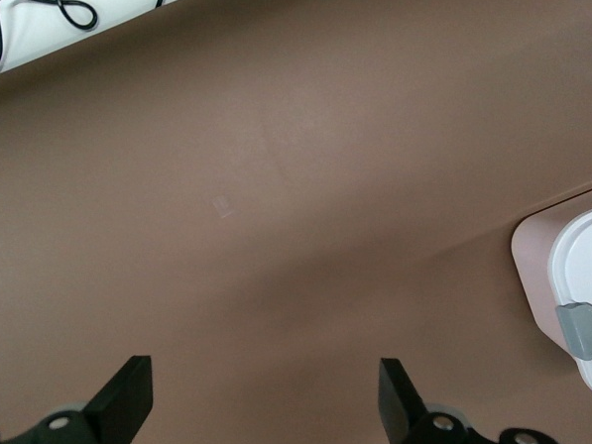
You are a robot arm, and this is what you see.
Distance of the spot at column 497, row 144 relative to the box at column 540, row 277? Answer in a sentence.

The straight-line distance between the box at column 540, row 277 and the spot at column 497, row 144 is 0.19 metres.

